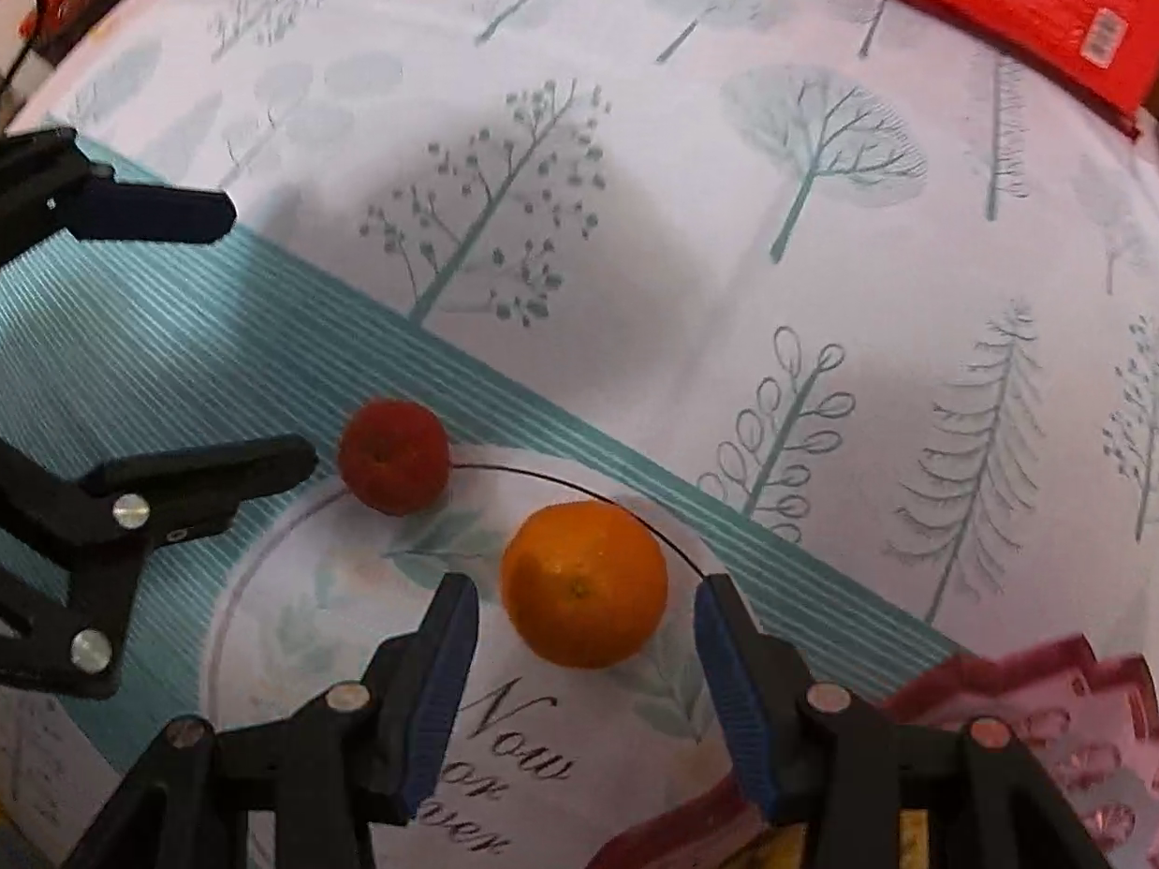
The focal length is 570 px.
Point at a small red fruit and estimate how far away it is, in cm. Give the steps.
Pixel: (393, 447)
Endpoints: (393, 399), (393, 515)
Size in pixels = 515 - 399 = 116 px
True size ≈ 3.3 cm
Distance = focal length × true size / size in pixels = 570 × 3.3 / 116 = 16.2 cm
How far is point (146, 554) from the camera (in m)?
0.082
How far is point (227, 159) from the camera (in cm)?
20.6
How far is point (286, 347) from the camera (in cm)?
18.6
